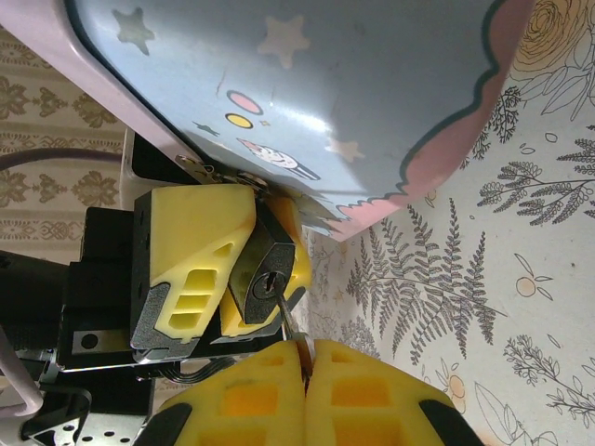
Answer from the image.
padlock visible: Yes.
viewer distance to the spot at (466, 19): 4.7 cm.
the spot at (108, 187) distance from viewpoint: 62.8 cm.
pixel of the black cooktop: Not in this picture.
